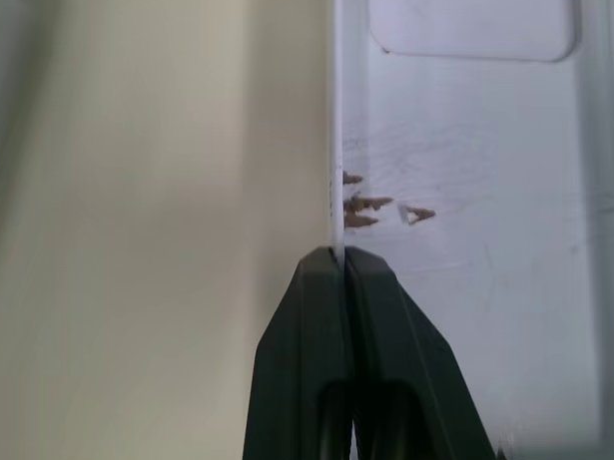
What's the camera's distance to the surface at (428, 87)? [centimeters] Tell me briefly.
Answer: Around 12.6 centimeters.
Compute the depth of the surface at (472, 305) in camera coordinates. [centimeters] Tell me briefly.
Answer: Close to 11.8 centimeters.
Give me the range from the camera to the surface at (417, 15). [centimeters] Tell me briefly.
Answer: I'd estimate 12.8 centimeters.
Would the surface at (383, 285) be farther from the viewpoint than the surface at (442, 286)? Return a boolean.
Answer: False
Could you estimate how far the surface at (477, 276) is from the camera? [centimeters] Tell me briefly.
Answer: The depth is 12.0 centimeters.
From this vantage point, how far off is the surface at (271, 46)? [centimeters] Tell me briefly.
Answer: Around 12.9 centimeters.
